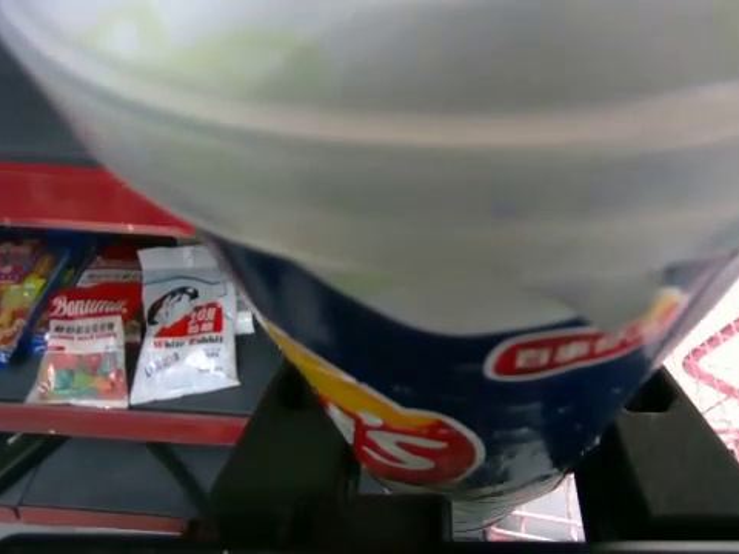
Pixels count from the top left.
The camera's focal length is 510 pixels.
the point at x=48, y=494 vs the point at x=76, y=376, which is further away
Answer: the point at x=48, y=494
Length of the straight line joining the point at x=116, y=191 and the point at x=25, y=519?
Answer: 101.4 cm
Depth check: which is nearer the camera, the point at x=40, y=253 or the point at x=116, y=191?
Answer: the point at x=116, y=191
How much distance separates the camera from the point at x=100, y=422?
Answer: 71.2 cm
